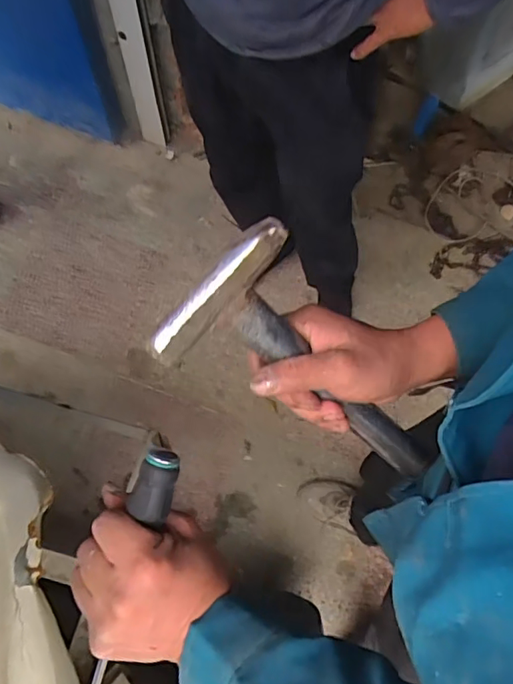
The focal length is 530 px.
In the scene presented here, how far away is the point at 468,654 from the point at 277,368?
0.209 meters

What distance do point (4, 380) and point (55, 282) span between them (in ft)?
1.052

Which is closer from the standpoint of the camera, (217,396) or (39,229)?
(217,396)

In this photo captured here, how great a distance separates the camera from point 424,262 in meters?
1.571

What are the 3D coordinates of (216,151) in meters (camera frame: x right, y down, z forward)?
(-0.082, -0.398, 1.114)

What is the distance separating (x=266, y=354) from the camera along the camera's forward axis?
1.272ft

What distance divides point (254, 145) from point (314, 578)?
3.324 feet

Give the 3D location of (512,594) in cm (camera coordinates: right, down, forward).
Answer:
(11.4, 11.2, 22.6)

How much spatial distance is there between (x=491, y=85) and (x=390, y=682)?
75.17 inches

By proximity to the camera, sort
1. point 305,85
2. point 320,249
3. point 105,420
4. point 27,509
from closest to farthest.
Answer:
point 27,509, point 305,85, point 105,420, point 320,249

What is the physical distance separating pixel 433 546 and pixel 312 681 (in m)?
0.132

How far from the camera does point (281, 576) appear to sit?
129.3cm

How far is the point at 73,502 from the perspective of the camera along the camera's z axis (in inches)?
52.17

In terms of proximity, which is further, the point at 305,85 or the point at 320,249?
the point at 320,249

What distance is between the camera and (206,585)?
38.4 centimetres

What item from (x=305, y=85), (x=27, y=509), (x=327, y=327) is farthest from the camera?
(x=305, y=85)

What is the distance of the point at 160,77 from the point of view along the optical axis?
1.575m

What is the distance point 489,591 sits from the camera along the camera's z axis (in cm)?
23.7

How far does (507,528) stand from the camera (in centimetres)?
24.1

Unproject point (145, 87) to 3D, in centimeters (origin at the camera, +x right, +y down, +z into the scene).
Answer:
(-33.0, -76.2, 161.0)

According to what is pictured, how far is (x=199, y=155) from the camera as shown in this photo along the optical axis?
5.689 ft

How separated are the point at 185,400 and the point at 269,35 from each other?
0.954 m

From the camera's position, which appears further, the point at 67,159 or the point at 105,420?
the point at 67,159
